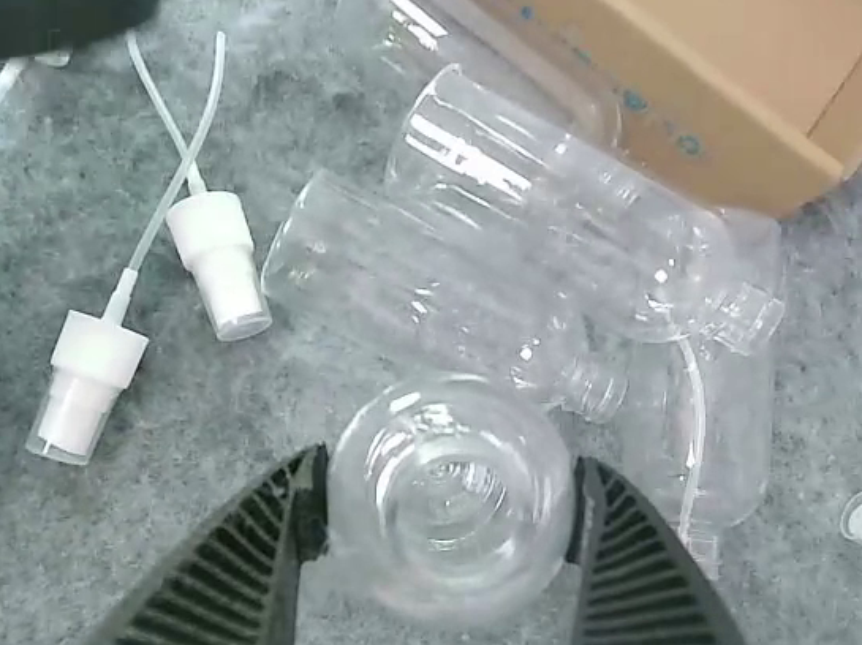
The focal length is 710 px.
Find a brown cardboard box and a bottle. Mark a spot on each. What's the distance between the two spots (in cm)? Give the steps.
Brown cardboard box: at (710, 76), depth ≈ 21.0 cm
Bottle: at (377, 269), depth ≈ 23.8 cm
Gap across the image ≈ 11.3 cm
Depth gap = 23.8 − 21.0 = 2.8 cm
Straight-line distance = √(gap across the image² + depth gap²) = √(11.3² + 2.8²) = 11.6 cm
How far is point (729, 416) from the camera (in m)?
0.244
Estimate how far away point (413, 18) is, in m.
0.255
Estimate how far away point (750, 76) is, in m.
0.274
